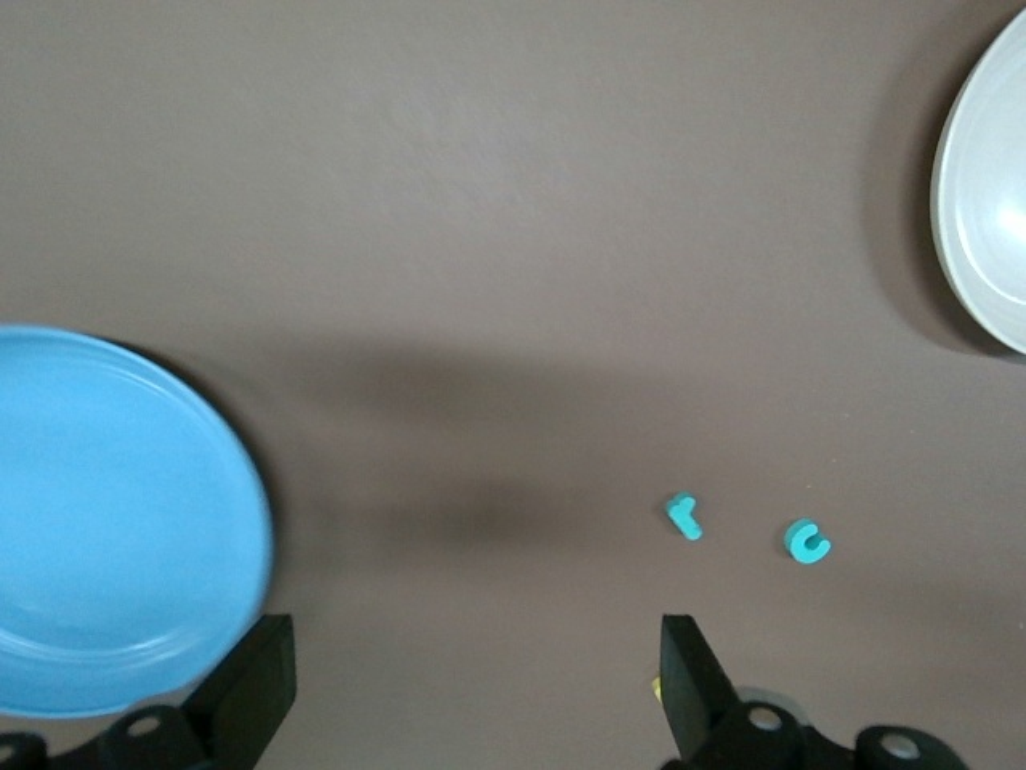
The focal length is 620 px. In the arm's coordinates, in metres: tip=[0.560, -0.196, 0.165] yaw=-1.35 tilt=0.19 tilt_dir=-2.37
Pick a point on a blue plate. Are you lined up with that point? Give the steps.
Blue plate: pixel (114, 523)
Spot straight below the gripper: (464, 428)
Offset right in the image ~ -0.183 m
Offset up in the image ~ -0.040 m
Image right, in the arm's axes = (cos(yaw), sin(yaw)) = (cos(-1.35), sin(-1.35)) = (0.219, -0.976)
Image up, in the arm's axes = (-sin(yaw), cos(yaw)) = (0.976, 0.219)
Move = offset right * image right + offset up * image up = -0.183 * (0.219, -0.976) + (-0.040) * (0.976, 0.219) = (-0.079, 0.170) m
Goal = tip + move = (0.560, -0.196) + (-0.079, 0.170) = (0.481, -0.026) m
Length of the move = sqrt((-0.079)**2 + 0.170**2) = 0.187 m
Lined up (within 0.02 m)? 0.187 >= 0.02, so no
